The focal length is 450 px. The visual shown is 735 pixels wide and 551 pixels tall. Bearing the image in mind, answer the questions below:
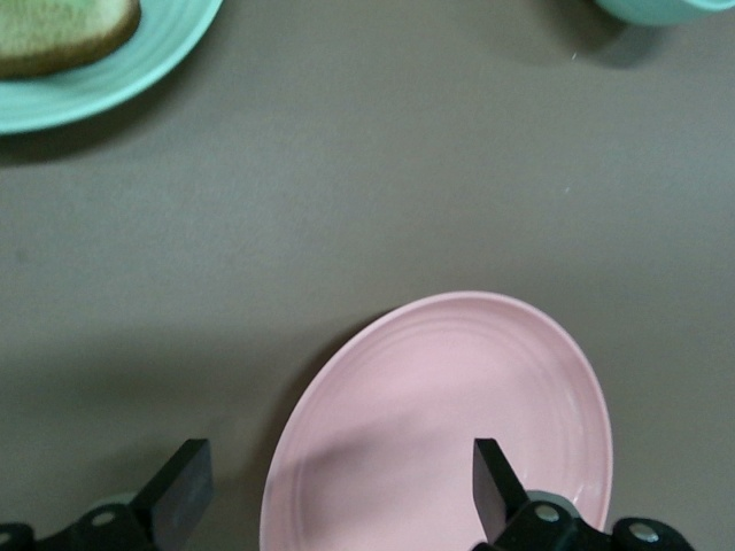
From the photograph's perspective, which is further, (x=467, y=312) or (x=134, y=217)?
(x=467, y=312)

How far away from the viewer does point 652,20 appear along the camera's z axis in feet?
0.825

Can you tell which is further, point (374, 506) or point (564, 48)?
point (564, 48)

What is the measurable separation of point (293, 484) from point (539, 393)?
145mm

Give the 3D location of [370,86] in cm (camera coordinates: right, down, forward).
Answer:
(0.0, -9.9, 22.6)

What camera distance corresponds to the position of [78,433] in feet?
0.581

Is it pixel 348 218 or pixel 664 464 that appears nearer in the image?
pixel 348 218

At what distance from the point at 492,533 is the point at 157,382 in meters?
0.143

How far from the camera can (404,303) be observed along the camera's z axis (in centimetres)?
23.3

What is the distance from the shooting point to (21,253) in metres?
0.171

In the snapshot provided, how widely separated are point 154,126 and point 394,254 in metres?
0.124

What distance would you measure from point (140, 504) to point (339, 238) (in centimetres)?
13.9

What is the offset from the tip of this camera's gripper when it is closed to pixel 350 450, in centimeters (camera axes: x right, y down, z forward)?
(0.0, 2.2, 5.5)

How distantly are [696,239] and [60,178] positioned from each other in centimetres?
38.9

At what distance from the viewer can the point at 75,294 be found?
0.177 meters

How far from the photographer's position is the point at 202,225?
0.642 ft

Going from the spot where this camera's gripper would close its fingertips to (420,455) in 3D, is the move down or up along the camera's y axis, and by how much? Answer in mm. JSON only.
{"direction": "down", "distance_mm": 29}

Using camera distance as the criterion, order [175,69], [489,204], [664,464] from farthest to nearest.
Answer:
[664,464] → [489,204] → [175,69]

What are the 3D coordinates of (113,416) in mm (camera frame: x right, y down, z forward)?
(-106, 56, 182)

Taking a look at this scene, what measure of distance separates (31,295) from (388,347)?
15.2cm

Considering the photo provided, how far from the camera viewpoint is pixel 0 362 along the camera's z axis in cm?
16.8

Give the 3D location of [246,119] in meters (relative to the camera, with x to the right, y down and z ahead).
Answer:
(-0.057, -0.074, 0.203)

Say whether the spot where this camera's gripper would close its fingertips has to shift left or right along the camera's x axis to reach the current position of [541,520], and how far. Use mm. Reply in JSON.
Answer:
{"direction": "right", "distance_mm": 49}

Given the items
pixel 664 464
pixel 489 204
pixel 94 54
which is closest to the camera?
pixel 94 54

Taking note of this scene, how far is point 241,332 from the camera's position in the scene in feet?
0.662

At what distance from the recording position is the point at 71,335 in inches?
6.95

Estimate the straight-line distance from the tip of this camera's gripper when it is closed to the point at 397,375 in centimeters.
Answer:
6.8
